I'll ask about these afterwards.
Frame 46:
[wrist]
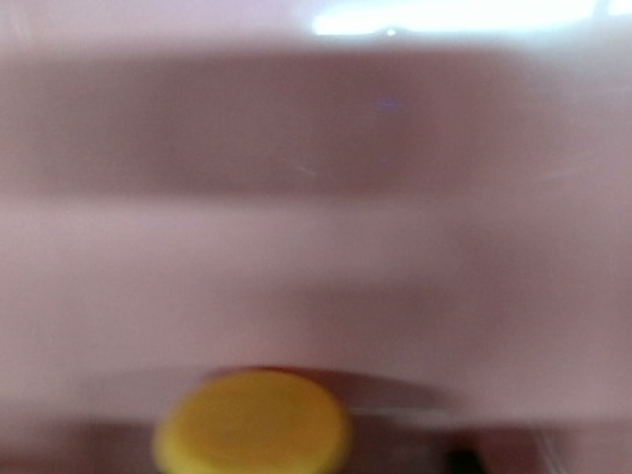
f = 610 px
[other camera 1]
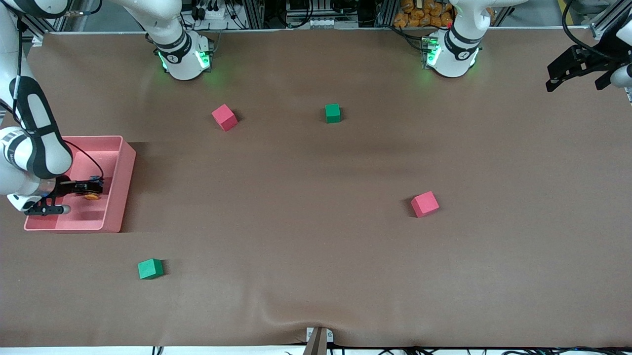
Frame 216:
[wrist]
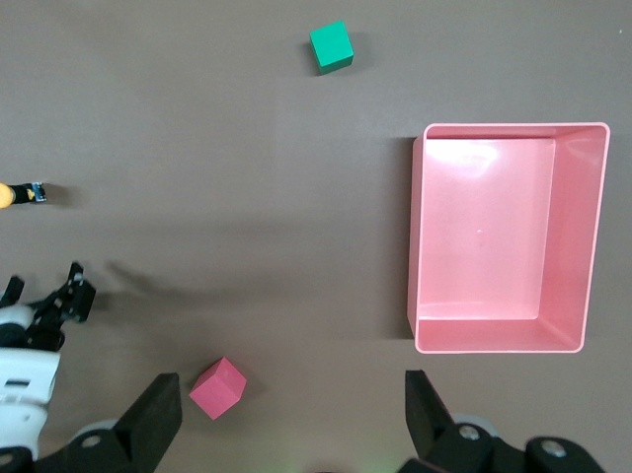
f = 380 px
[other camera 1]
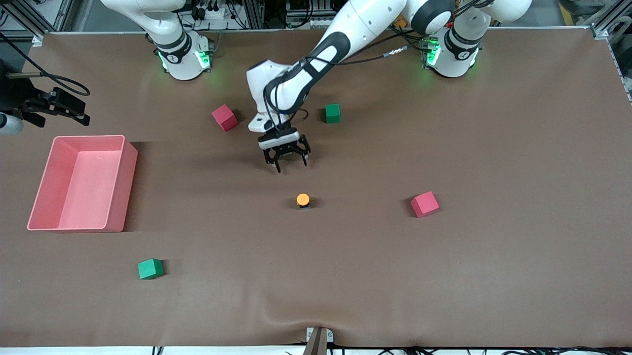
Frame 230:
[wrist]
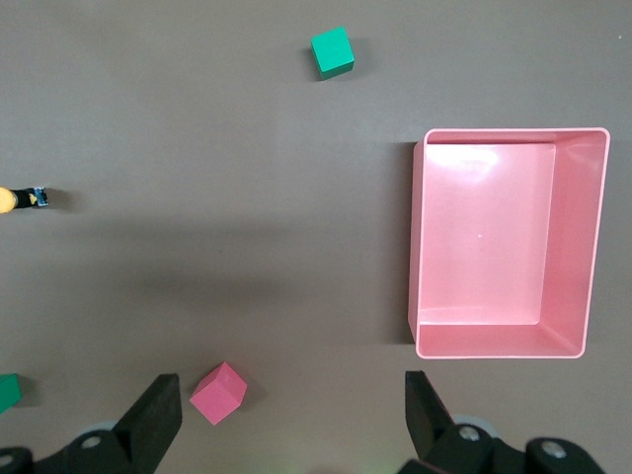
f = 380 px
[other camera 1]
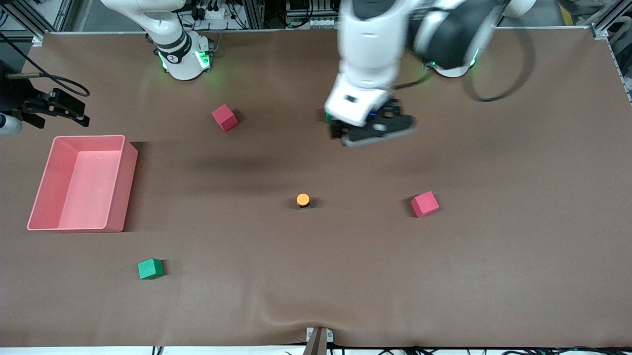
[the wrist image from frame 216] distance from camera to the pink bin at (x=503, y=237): 24.4 in
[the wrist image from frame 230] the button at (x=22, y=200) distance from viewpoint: 22.5 in
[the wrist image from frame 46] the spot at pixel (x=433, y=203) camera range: 5.3 in
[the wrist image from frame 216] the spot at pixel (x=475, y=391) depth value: 26.5 in
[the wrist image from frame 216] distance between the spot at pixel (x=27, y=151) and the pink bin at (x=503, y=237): 30.9 in
